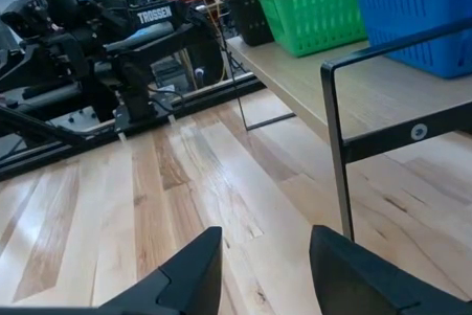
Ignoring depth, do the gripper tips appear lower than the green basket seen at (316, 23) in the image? yes
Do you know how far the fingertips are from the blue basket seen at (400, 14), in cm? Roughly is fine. 19 cm
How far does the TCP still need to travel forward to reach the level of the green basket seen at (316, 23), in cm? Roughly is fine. 21 cm
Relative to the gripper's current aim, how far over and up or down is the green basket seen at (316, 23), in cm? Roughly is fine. 6 cm right, 8 cm up
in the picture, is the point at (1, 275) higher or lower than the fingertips lower
